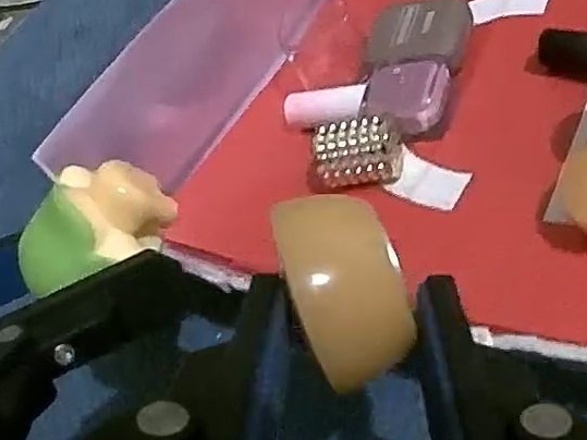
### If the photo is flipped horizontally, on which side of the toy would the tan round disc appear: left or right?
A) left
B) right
A

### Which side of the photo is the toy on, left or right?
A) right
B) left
B

